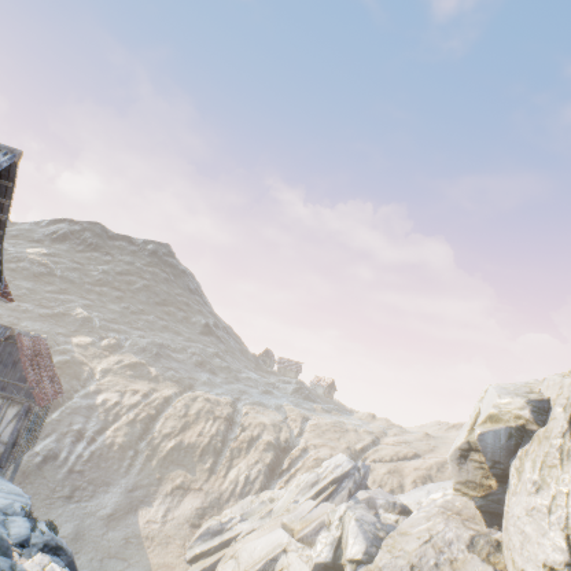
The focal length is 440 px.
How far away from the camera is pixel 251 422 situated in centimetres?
6217

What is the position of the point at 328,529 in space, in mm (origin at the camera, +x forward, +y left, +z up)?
(34874, -3024, -17870)

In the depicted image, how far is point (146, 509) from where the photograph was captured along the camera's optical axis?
42.8 meters

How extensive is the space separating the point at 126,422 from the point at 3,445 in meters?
33.7

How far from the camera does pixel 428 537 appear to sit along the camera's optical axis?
31.1 metres

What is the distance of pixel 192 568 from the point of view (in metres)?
37.0

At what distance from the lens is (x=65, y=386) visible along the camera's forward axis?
2196 inches

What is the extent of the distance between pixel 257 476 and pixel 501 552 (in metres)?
27.4

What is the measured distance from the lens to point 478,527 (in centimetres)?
3077

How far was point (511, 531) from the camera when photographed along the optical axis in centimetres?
2686

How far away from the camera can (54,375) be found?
1066 inches

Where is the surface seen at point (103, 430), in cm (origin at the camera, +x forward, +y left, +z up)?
(5060, 2086, -1620)

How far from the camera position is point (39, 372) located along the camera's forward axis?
77.2 ft

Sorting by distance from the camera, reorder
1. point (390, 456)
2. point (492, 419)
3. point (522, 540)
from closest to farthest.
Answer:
1. point (522, 540)
2. point (492, 419)
3. point (390, 456)

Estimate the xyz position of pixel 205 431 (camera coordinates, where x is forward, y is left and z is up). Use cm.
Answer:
(5658, 1031, -1800)

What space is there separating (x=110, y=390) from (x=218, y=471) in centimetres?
1947

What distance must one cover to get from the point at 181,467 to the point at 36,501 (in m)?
14.9

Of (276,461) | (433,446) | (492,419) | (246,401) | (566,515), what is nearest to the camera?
(566,515)

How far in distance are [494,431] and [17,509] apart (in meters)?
27.8

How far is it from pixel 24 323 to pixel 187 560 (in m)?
46.9

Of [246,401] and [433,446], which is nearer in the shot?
[433,446]

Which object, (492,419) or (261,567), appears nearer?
(492,419)

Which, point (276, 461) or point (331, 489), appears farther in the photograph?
point (276, 461)
